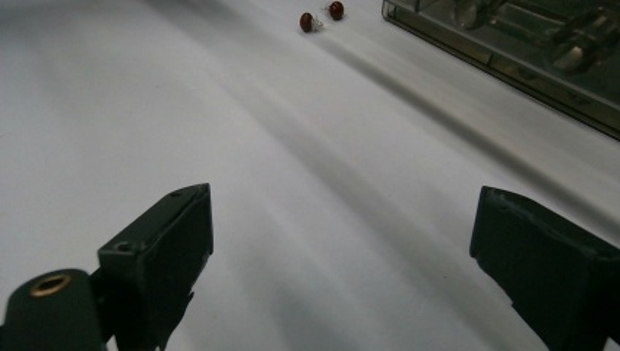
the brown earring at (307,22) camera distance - 213 mm
